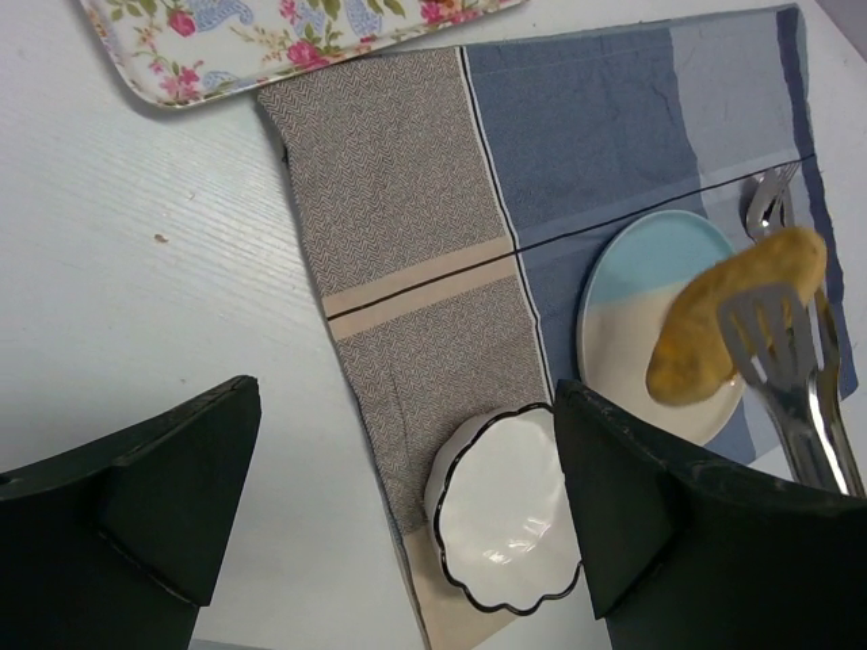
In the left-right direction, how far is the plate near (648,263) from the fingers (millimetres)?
191 millimetres right
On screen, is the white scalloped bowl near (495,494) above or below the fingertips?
below
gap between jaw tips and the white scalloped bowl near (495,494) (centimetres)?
roughly 26.1 centimetres
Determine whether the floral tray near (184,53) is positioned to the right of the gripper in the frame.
no
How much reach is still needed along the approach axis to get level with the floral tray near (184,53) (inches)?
roughly 8.7 inches
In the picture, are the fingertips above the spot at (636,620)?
yes
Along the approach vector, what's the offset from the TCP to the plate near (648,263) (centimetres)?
roughly 24.2 centimetres
